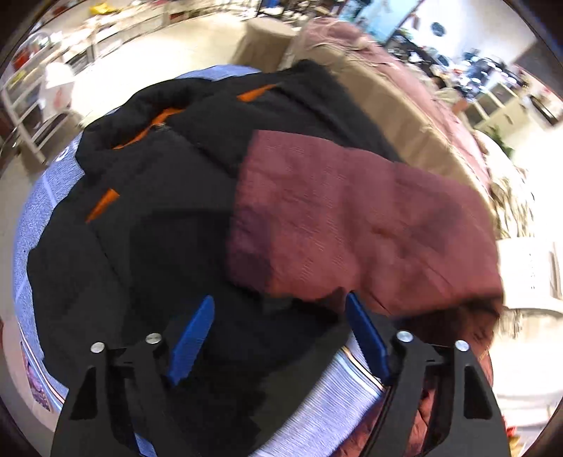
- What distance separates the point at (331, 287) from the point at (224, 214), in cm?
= 11.2
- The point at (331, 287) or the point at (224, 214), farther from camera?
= point at (224, 214)
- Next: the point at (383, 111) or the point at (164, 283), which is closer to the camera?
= point at (164, 283)
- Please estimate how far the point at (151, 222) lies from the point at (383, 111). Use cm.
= 85.4
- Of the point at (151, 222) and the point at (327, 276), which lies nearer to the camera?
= point at (327, 276)
